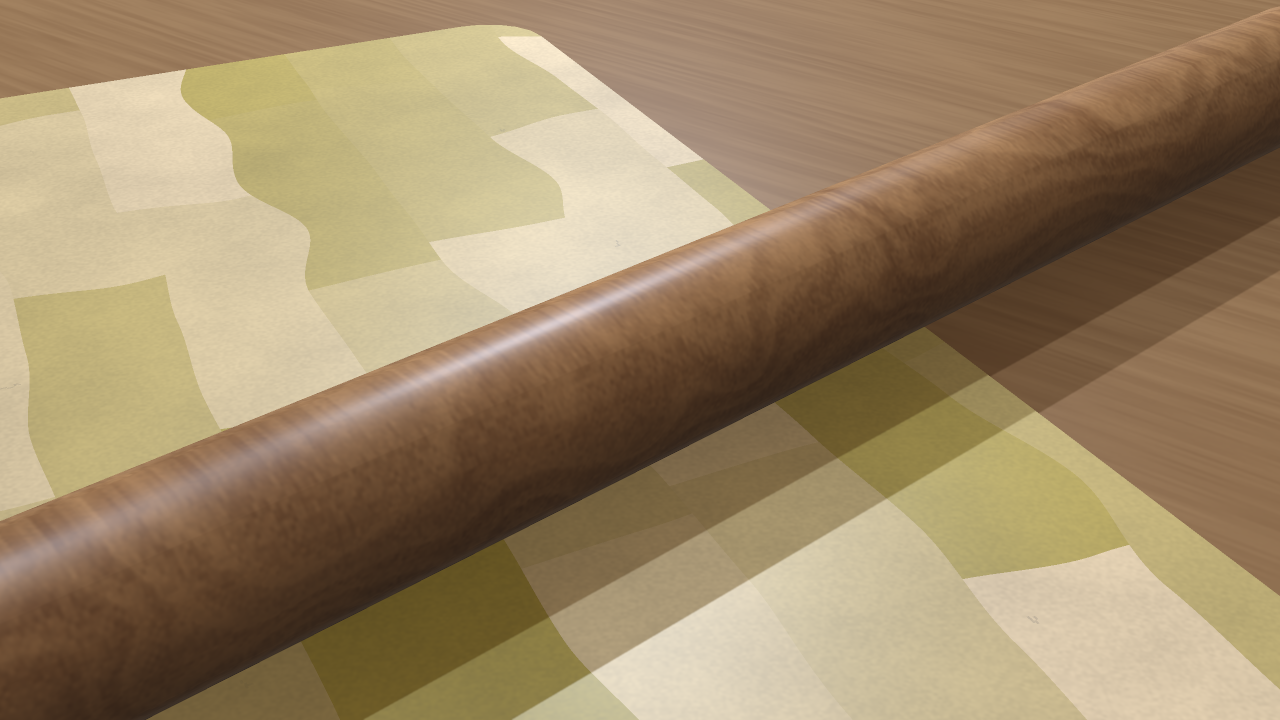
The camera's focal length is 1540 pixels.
In the real scene, the surface at (747, 490) and the surface at (411, 145) are separated by 128 millimeters, point to point.
In camera coordinates, the surface at (411, 145) has a depth of 300 millimeters.
The surface at (157, 232) sits 268 millimeters from the camera.
The surface at (157, 232) and the surface at (249, 232) sit about 16 millimeters from each other.
